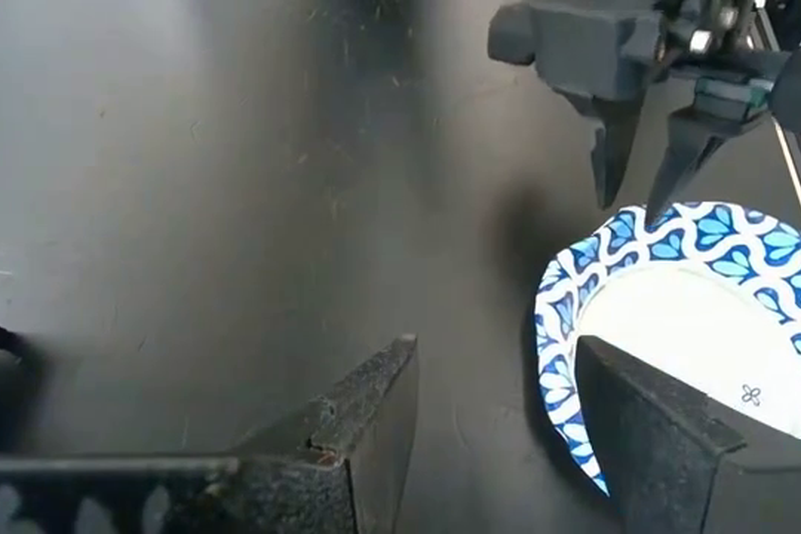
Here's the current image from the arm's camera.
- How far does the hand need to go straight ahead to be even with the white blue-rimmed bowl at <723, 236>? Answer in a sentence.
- Projected onto the approach axis, the distance from the fingertips to the white blue-rimmed bowl at <723, 236> comes to 19.0 cm.
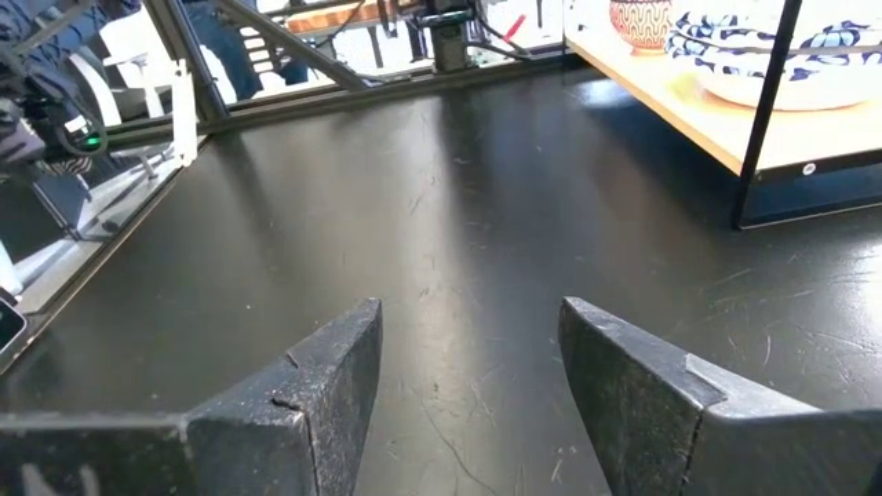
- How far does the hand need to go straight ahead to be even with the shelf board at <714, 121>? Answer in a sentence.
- Projected onto the approach axis, the distance from the fingertips to the shelf board at <714, 121> comes to 24.9 cm.
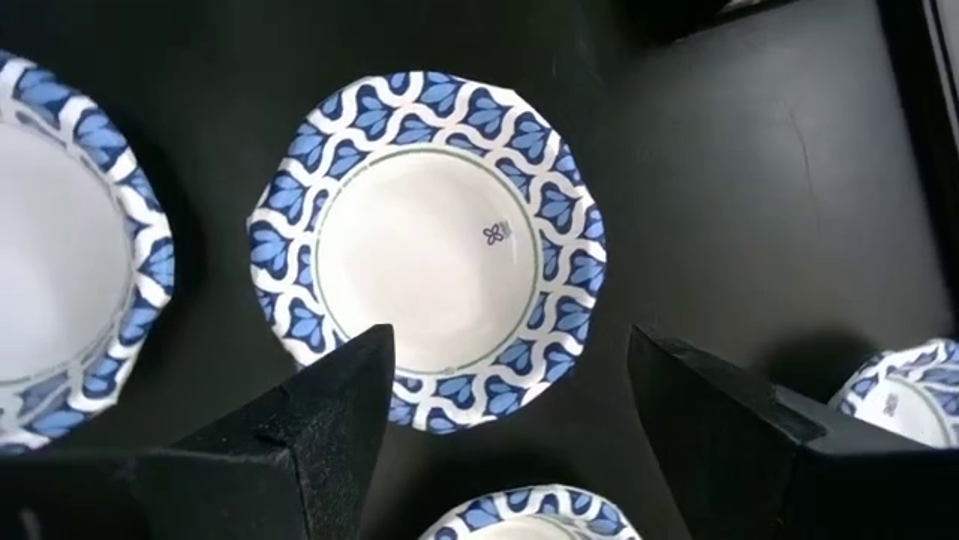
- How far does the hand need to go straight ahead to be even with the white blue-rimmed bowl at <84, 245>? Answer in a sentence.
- Projected onto the approach axis, the distance from the fingertips to the white blue-rimmed bowl at <84, 245> comes to 13.6 cm.
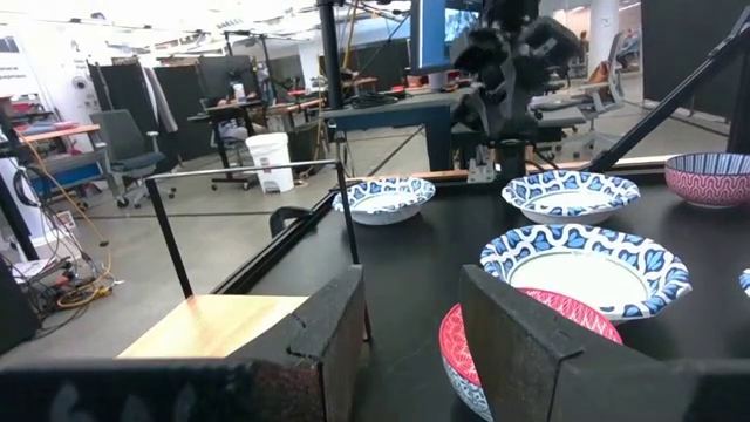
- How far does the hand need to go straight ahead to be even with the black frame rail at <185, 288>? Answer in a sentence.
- Projected onto the approach axis, the distance from the fingertips to the black frame rail at <185, 288> comes to 26.5 cm.
